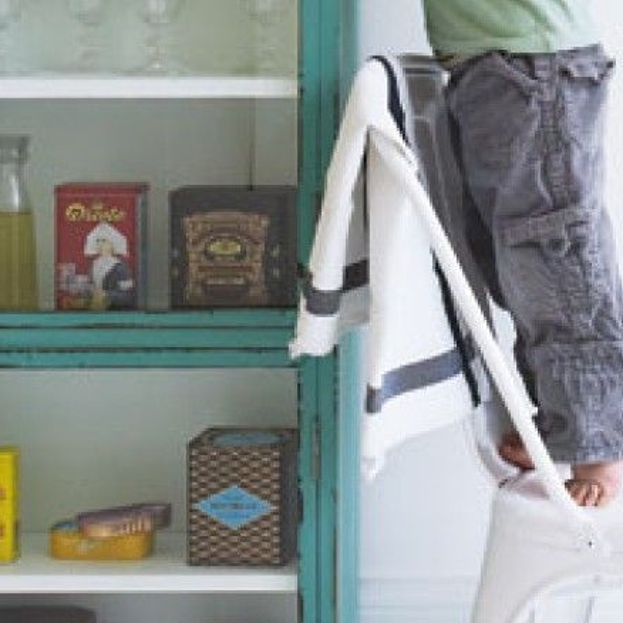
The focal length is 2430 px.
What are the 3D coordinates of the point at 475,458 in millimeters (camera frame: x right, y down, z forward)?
(200, 179, 2972)

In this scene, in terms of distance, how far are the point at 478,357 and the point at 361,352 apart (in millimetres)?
266

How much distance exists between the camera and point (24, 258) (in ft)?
8.72

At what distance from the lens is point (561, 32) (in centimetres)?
255

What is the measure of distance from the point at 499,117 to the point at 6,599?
0.77 metres

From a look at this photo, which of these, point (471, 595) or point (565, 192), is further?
point (471, 595)

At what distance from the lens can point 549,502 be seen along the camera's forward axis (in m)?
2.43

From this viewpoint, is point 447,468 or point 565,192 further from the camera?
point 447,468

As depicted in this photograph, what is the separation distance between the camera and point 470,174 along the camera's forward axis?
8.45ft

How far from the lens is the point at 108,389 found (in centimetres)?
266

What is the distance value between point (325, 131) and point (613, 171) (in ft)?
1.57

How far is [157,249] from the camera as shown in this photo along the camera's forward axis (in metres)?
2.65

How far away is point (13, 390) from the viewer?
2.68m

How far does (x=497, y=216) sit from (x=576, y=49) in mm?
197

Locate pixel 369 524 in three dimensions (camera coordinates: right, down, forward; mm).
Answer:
(71, 261, 2987)

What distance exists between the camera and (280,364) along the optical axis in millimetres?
2646

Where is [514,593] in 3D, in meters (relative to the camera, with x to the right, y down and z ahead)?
(0.20, 0.28, 2.42)

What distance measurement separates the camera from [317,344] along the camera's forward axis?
2493 millimetres

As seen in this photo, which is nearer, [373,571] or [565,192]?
[565,192]

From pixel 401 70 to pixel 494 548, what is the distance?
51 centimetres

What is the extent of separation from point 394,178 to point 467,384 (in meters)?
0.28
